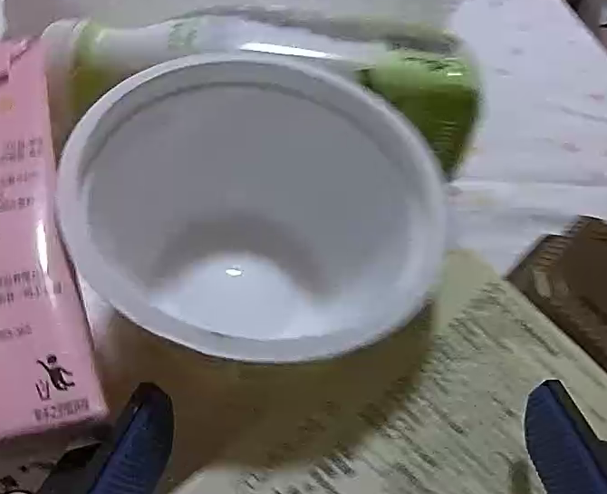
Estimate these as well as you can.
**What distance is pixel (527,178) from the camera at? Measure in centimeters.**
Somewhere near 23.9 centimetres.

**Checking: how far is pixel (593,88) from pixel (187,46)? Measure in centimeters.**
That's roughly 26.7 centimetres.

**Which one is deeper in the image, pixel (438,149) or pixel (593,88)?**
pixel (593,88)

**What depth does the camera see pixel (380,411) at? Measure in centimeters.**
Roughly 12.5 centimetres from the viewpoint.

